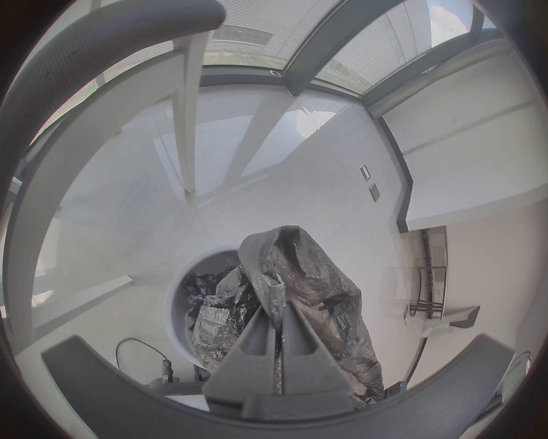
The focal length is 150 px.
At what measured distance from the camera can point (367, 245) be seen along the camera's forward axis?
82.2cm

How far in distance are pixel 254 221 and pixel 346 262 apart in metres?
0.525

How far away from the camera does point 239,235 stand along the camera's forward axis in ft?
1.545

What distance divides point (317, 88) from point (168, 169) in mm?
1172

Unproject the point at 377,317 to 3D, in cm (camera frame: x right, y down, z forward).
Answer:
(74.0, 69.0, 80.4)

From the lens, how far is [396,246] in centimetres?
108.7

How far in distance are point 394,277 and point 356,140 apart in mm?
1207

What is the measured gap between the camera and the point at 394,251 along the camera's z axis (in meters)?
1.060

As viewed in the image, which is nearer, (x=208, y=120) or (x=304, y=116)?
(x=208, y=120)

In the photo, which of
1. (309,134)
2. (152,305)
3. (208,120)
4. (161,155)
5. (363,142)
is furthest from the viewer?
(363,142)

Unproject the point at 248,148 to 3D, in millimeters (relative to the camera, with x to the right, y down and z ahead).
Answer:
(-101, -282, 537)

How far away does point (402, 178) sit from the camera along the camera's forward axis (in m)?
1.602

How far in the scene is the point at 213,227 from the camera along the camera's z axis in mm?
435

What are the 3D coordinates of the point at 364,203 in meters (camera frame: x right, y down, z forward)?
(0.594, -0.115, 0.879)

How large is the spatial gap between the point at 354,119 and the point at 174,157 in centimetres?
154.9

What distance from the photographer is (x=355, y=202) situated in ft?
2.717

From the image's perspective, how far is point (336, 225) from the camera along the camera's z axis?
2.300 ft

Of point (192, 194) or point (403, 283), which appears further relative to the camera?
point (403, 283)

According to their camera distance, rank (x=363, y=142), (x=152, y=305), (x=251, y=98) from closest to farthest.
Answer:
(x=152, y=305), (x=251, y=98), (x=363, y=142)

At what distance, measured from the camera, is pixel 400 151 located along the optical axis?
5.348 feet

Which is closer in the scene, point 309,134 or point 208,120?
point 208,120

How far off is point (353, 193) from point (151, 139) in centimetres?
101.9

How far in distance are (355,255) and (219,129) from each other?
2.932ft
